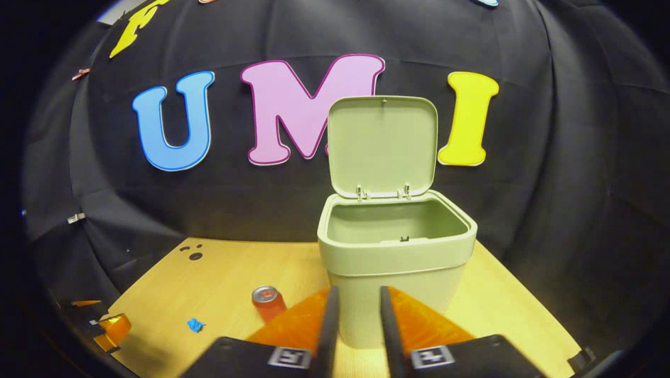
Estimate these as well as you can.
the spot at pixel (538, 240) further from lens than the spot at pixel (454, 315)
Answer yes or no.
Yes
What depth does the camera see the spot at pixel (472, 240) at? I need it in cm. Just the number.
22.8
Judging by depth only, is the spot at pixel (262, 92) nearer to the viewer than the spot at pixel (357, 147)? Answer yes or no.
No
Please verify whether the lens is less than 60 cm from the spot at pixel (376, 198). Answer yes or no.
Yes
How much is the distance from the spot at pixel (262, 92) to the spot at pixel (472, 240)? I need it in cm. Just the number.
54.7
